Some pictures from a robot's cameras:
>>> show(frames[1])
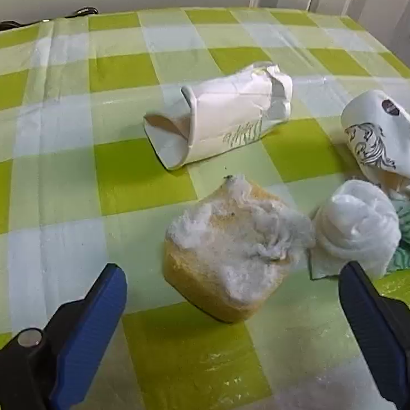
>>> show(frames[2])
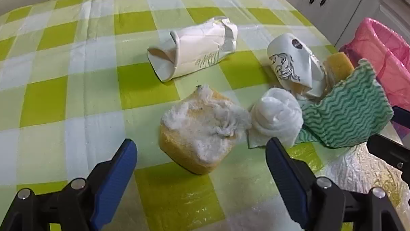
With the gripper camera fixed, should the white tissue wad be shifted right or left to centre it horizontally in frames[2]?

left

